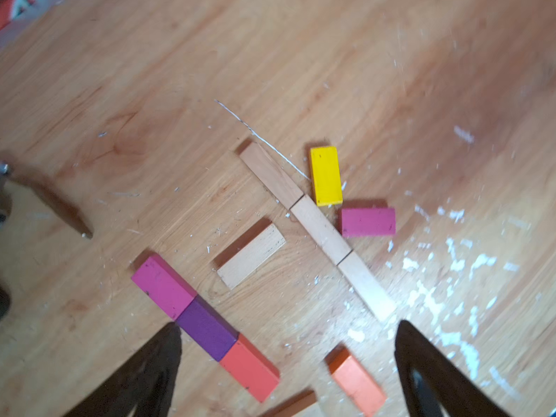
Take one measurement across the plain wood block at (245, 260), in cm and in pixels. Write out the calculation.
Real span ≈ 7.5 cm
Opposite edges: (223, 280), (279, 232)
Span in pixels = √((279 - 223)² + (280 - 232)²) = 74 px
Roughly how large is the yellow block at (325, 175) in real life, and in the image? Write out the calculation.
Real span ≈ 5.8 cm
Opposite edges: (322, 147), (329, 204)
Span in pixels = √((329 - 322)² + (204 - 147)²) = 57 px
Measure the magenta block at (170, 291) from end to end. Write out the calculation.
Real span ≈ 6.0 cm
Opposite edges: (142, 264), (186, 307)
Span in pixels = √((186 - 142)² + (307 - 264)²) = 62 px
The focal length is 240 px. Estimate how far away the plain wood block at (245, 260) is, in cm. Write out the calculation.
Depth = focal length · real span / span in pixels = 240 · 7.5 / 74 = 24.3 cm
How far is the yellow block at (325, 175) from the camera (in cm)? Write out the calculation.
Depth = focal length · real span / span in pixels = 240 · 5.8 / 57 = 24.4 cm
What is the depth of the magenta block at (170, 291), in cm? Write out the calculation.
Depth = focal length · real span / span in pixels = 240 · 6.0 / 62 = 23.2 cm
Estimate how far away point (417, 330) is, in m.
0.09
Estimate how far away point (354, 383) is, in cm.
25.3
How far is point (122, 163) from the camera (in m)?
0.25
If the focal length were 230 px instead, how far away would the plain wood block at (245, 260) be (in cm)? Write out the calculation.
Depth = focal length · real span / span in pixels = 230 · 7.5 / 74 = 23.3 cm
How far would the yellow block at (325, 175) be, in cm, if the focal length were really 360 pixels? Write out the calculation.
Depth = focal length · real span / span in pixels = 360 · 5.8 / 57 = 36.6 cm
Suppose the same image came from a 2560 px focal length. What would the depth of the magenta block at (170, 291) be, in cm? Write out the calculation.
Depth = focal length · real span / span in pixels = 2560 · 6.0 / 62 = 247.7 cm
